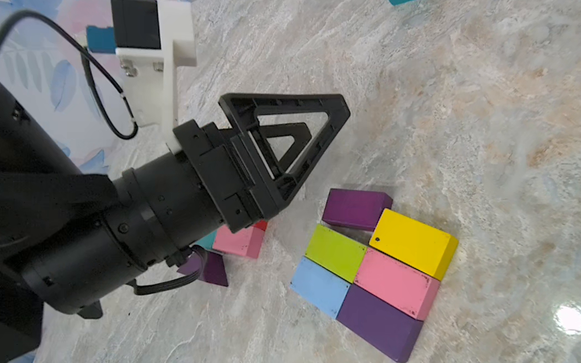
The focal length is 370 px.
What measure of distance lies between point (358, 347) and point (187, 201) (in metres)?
0.158

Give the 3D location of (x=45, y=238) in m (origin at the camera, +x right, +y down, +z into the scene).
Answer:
(-0.124, 0.029, 0.221)

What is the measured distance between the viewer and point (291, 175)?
0.225 m

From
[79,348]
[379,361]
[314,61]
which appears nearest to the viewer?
[379,361]

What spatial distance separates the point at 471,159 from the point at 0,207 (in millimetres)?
274

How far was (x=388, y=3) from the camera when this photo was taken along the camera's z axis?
0.389 metres

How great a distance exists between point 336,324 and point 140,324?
0.305m

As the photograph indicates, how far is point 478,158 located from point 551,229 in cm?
7.2

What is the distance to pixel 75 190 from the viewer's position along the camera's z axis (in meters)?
0.220

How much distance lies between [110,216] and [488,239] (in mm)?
238

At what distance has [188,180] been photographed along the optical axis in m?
0.249

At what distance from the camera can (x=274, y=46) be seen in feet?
1.683

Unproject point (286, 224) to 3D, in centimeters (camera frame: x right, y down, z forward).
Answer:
(-0.2, 4.1, 37.8)

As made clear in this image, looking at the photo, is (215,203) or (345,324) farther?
(345,324)

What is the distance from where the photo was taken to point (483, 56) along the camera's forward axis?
0.287 metres

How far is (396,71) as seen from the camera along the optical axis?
34.7cm

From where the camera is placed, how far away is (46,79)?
771mm

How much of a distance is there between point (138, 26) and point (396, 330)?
244 mm

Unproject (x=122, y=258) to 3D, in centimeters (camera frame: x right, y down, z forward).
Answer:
(-9.7, 4.5, 24.3)

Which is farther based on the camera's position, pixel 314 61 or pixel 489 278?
pixel 314 61

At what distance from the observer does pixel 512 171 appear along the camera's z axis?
0.236 m

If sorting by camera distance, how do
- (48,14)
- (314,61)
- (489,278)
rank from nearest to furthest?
(489,278), (314,61), (48,14)

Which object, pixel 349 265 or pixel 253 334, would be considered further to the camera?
pixel 253 334
